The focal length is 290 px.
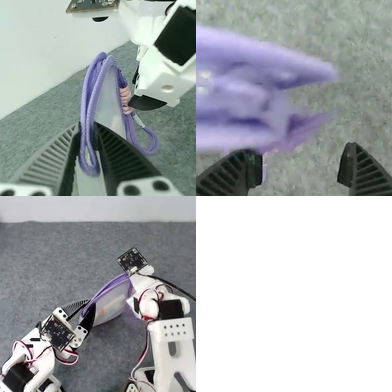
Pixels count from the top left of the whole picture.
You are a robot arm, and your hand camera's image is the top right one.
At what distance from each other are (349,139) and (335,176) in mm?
37

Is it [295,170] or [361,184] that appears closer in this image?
[361,184]

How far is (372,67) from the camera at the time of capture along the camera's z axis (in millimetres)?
293

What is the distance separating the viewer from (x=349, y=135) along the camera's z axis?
0.277m

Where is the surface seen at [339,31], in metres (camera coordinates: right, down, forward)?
(0.045, -0.065, 0.288)

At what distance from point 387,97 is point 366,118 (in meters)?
0.032

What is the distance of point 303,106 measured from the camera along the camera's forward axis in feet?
0.879

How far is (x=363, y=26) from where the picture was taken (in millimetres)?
296

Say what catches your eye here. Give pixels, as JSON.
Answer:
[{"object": "pouch", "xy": [197, 100]}]

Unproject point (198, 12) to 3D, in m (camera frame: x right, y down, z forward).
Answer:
(-0.083, -0.074, 0.252)

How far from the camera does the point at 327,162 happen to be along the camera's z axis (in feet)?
0.877

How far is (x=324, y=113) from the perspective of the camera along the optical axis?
0.895 feet

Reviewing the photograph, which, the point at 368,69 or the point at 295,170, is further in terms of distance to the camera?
the point at 368,69

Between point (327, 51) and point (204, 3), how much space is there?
4.70 inches

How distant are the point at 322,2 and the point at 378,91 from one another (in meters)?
0.103

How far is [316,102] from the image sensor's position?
0.272m

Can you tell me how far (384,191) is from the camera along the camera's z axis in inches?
3.89

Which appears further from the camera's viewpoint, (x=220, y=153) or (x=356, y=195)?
(x=220, y=153)
